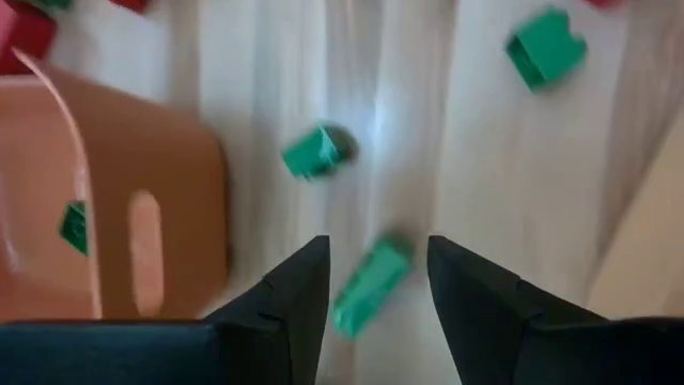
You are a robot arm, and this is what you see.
**How far apart are the fingertips and the long green brick seen at x=369, y=288 (mm)?**
roughly 106 millimetres

